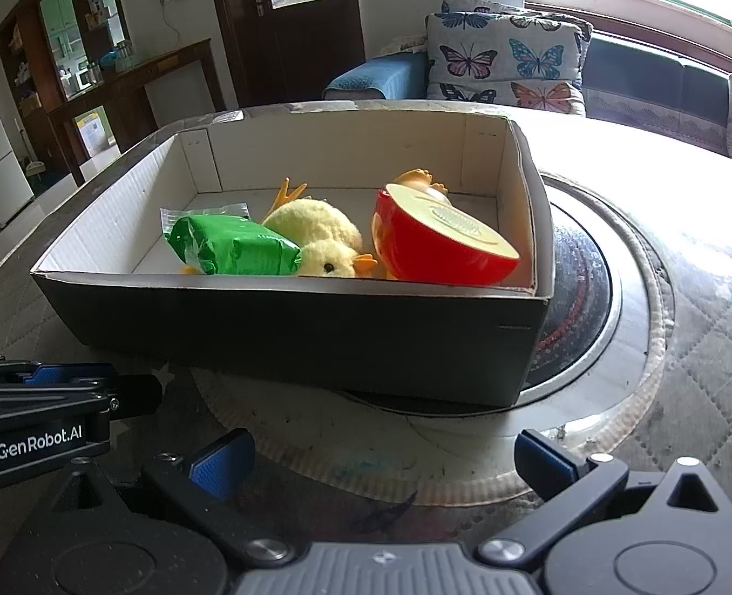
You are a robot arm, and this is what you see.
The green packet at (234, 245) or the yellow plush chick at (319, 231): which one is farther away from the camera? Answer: It's the yellow plush chick.
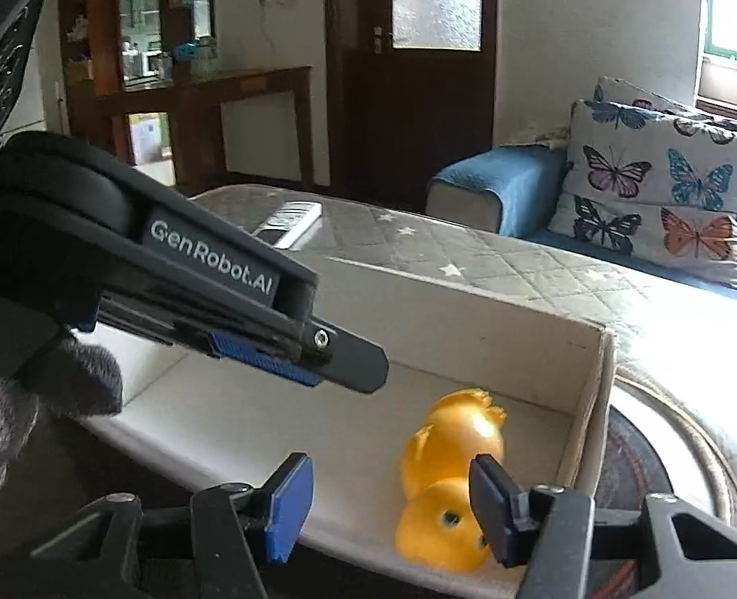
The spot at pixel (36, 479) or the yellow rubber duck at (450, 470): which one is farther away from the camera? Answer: It's the spot at pixel (36, 479).
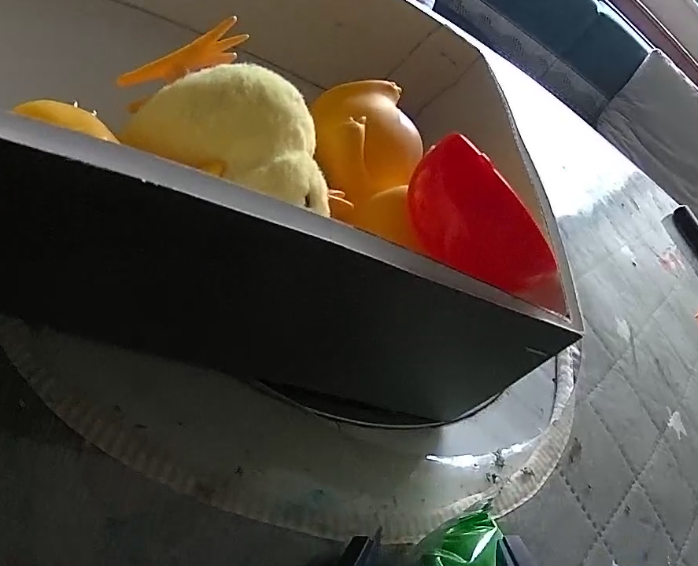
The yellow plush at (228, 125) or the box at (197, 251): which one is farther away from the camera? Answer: It's the yellow plush.
